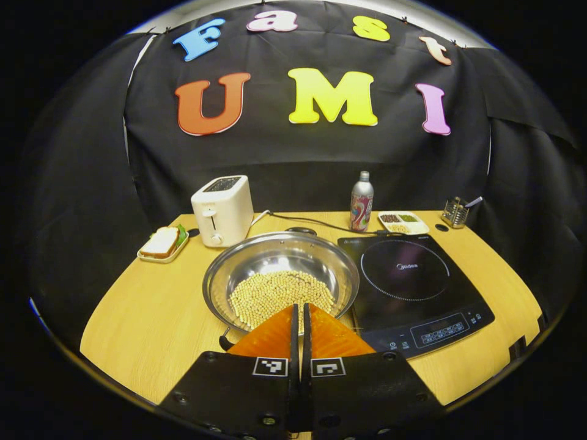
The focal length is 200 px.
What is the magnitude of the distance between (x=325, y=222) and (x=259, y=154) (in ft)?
1.25

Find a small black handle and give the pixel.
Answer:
(225, 341)

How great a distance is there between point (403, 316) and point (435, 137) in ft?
2.61

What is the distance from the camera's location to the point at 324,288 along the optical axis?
1.111 ft

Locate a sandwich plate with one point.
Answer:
[163, 243]

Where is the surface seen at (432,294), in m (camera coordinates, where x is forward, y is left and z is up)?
(0.248, -0.234, -0.145)

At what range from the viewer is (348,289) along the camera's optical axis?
29.1cm

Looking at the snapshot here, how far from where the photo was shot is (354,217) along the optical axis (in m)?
0.53

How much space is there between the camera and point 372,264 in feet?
1.13

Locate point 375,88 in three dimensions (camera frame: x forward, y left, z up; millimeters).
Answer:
(556, -313, 599)

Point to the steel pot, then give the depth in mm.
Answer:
(284,253), 410 mm

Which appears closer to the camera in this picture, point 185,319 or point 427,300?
point 427,300

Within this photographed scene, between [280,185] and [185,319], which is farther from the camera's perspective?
[280,185]

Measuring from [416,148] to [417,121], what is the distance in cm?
13.9

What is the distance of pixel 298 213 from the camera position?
66.2 centimetres

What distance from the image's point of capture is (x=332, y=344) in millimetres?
84

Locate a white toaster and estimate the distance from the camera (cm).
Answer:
[222, 209], 43.8 cm

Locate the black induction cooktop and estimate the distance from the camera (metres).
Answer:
(412, 281), 0.286 metres

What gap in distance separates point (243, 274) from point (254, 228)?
0.23 meters

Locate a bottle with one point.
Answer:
(361, 201)

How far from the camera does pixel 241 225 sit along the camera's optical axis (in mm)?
502

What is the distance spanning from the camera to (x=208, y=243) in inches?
18.72

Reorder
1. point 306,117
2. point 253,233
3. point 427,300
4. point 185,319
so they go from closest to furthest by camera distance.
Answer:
point 427,300 < point 185,319 < point 253,233 < point 306,117
